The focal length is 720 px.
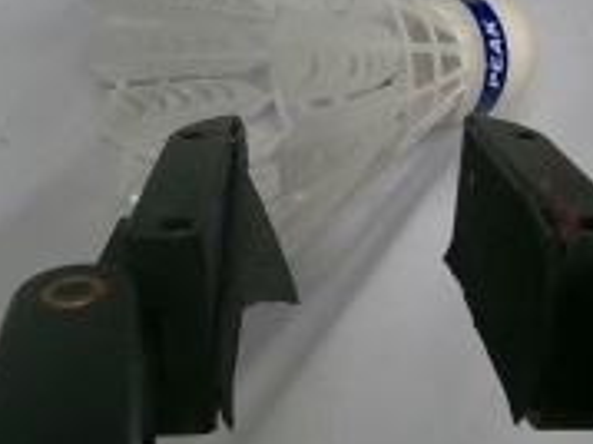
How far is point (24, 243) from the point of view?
0.424 ft

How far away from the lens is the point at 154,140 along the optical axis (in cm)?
13.1

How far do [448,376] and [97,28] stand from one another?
96 mm

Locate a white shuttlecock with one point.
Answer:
(276, 57)

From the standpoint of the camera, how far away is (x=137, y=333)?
0.233ft

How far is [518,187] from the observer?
0.089 meters

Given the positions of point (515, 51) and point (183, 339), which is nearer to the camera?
point (183, 339)

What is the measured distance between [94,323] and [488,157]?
0.184 ft

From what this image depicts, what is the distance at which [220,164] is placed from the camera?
9.4 cm

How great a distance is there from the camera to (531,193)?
0.086 meters

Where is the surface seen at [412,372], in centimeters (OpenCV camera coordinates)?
(2.3, 3.0, 14.2)

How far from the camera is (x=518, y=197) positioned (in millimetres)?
88

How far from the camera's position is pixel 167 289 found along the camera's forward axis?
0.258ft

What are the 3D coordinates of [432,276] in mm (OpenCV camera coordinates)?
(28, 11, 146)

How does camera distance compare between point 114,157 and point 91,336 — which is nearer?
point 91,336

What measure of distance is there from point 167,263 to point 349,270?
69 millimetres

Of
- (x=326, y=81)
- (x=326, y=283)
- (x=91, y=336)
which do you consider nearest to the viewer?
(x=91, y=336)

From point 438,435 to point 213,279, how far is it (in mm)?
78
